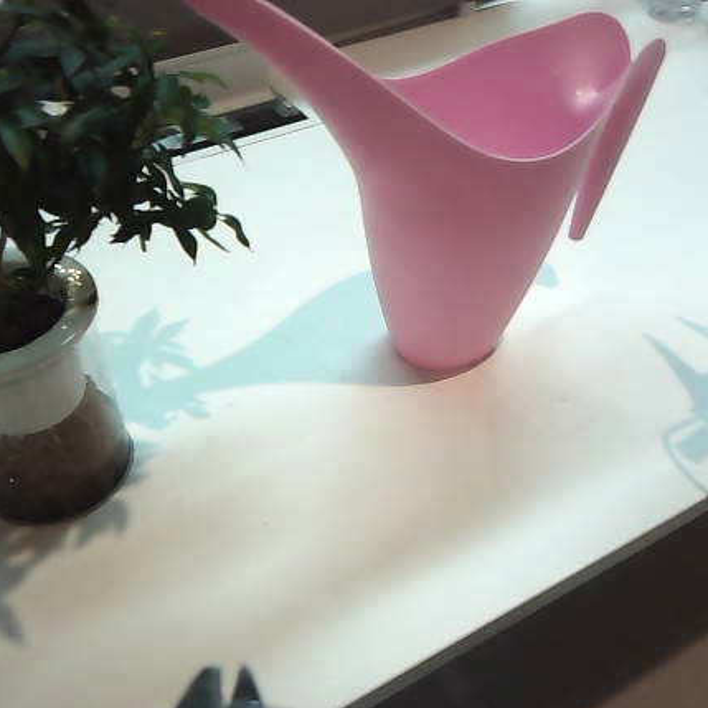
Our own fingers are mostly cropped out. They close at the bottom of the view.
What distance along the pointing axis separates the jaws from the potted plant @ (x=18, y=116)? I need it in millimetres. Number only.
278
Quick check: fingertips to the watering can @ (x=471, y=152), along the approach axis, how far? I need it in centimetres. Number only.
33.7
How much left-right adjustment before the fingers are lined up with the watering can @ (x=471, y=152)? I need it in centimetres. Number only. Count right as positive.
9.5
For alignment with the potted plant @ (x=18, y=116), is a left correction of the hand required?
Yep
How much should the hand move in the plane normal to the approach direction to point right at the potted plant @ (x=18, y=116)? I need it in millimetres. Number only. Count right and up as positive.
[-115, 28]
